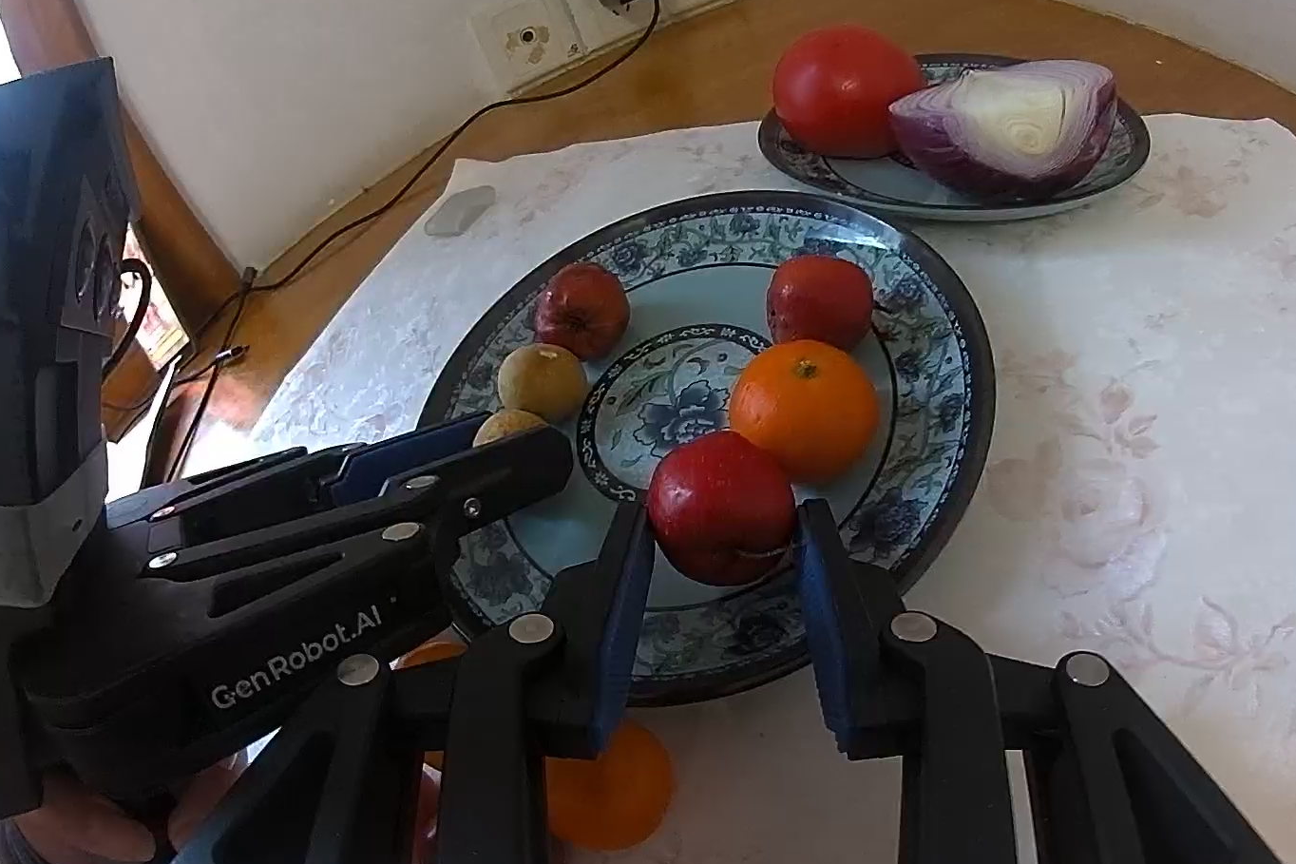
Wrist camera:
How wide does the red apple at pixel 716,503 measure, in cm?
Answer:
Around 2.8 cm.
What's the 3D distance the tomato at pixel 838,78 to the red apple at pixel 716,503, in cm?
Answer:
Around 17.9 cm.
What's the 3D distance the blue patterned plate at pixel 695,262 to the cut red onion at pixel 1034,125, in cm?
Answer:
Around 12.7 cm.
